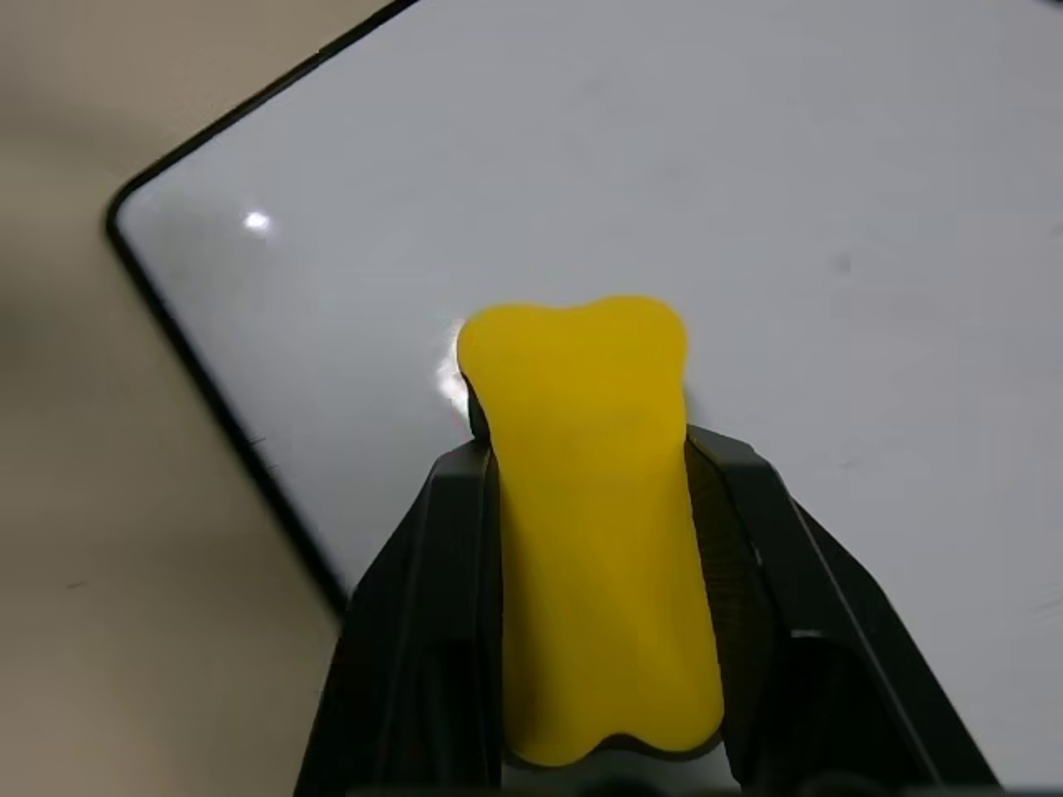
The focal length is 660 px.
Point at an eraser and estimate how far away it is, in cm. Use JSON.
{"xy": [592, 513], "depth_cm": 8.9}
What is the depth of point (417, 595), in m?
0.064
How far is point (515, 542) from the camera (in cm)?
8.7
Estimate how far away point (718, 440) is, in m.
0.093
